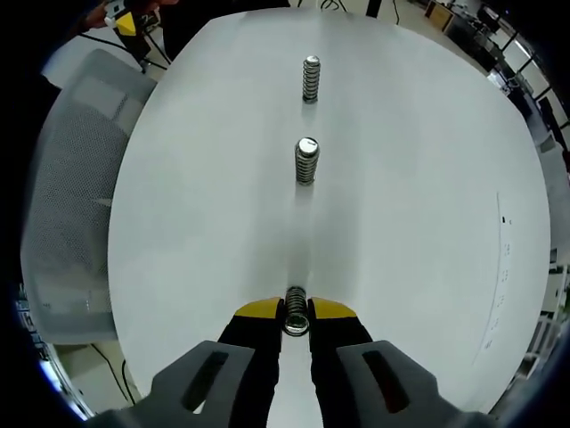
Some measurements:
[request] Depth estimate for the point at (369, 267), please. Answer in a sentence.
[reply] Along the camera's viewing axis, the point at (369, 267) is 15.3 centimeters out.
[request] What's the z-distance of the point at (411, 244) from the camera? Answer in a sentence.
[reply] The camera depth at the point at (411, 244) is 15.4 centimeters.
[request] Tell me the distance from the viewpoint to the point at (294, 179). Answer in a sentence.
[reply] The distance between the lens and the point at (294, 179) is 16.5 centimeters.
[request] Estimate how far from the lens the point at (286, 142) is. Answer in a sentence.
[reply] The z-distance from the camera to the point at (286, 142) is 17.0 centimeters.
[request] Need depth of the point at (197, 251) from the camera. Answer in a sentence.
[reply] The distance from the camera to the point at (197, 251) comes out to 15.8 centimeters.
